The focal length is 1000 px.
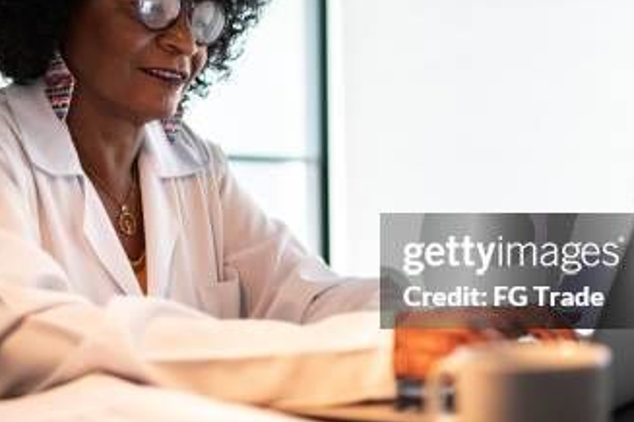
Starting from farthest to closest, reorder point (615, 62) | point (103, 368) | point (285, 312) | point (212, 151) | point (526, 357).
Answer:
1. point (615, 62)
2. point (212, 151)
3. point (285, 312)
4. point (103, 368)
5. point (526, 357)

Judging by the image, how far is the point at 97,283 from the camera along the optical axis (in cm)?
164

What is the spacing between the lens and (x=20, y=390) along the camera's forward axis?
1.03 meters

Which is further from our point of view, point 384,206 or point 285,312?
point 384,206

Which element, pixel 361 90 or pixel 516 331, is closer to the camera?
pixel 516 331

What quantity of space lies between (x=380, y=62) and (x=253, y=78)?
0.49 metres

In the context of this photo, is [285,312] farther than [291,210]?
No

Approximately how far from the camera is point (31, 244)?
120 cm

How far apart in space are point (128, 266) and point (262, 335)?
0.65m

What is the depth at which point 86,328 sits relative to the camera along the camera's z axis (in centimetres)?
101

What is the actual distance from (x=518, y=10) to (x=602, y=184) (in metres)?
0.68

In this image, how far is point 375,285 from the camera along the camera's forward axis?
1597mm

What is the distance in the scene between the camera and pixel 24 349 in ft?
3.37

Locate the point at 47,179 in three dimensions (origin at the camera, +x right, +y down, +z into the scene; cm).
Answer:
(-44, -5, 161)

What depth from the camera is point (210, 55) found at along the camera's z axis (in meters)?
2.30

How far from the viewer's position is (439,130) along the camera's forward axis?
3689 millimetres

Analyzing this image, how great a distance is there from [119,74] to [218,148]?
1.15ft

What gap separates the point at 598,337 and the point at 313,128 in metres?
3.07

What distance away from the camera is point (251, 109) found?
12.5ft

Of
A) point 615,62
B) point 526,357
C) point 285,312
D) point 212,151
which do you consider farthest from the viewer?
point 615,62

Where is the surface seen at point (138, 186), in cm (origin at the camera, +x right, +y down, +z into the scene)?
(-34, -5, 191)

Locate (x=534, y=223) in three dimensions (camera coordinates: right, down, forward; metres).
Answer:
(0.38, 0.02, 1.78)

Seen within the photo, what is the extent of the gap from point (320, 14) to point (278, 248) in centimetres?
231
